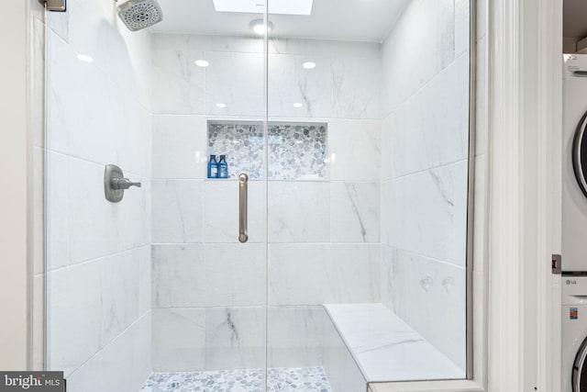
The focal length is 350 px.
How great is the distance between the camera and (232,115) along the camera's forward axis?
5.15 ft

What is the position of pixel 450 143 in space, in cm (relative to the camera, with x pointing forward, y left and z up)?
(143, -64, 21)

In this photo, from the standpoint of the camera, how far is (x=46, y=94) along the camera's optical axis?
1.21 m

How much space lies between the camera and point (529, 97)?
1122 millimetres

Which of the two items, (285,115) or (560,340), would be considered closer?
(560,340)

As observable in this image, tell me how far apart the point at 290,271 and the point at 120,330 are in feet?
2.46

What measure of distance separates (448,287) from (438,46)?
1019mm

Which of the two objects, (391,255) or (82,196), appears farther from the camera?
(391,255)

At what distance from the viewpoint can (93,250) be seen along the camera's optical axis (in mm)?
1377

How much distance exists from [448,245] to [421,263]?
0.19 m

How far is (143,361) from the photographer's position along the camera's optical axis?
1.53 m

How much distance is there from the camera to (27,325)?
114 cm

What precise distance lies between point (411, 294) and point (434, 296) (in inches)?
4.4

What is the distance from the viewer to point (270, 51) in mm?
1545

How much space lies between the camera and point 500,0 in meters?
1.18

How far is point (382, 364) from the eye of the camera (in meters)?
1.36

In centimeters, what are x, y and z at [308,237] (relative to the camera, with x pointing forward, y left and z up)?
(155, -7, -18)

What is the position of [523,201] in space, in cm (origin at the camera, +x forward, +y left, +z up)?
(112, -73, -2)

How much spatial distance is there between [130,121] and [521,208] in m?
1.53

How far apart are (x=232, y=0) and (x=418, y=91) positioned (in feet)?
3.03

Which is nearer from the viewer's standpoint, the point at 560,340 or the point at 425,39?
the point at 560,340
